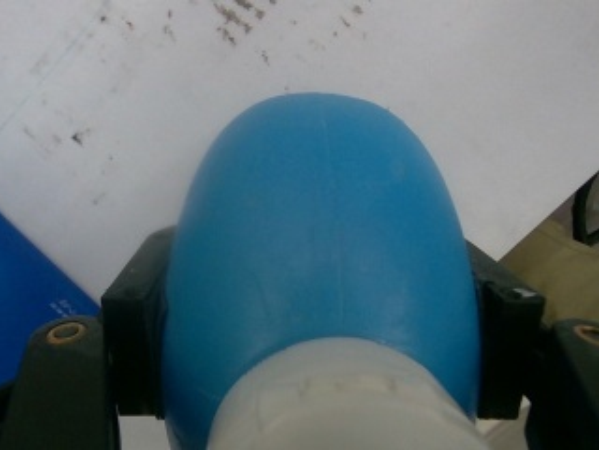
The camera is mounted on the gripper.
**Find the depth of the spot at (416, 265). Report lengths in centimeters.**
Somewhere near 8.1 centimeters.

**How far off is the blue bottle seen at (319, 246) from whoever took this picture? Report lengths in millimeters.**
Its depth is about 77 millimeters.

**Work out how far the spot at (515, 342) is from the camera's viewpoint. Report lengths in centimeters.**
8.2 centimeters, roughly.

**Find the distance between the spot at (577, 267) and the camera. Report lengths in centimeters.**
About 42.0 centimeters.

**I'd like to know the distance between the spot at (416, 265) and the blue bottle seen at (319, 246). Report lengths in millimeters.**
They're about 20 millimeters apart.

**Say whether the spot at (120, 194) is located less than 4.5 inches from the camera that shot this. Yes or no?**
no

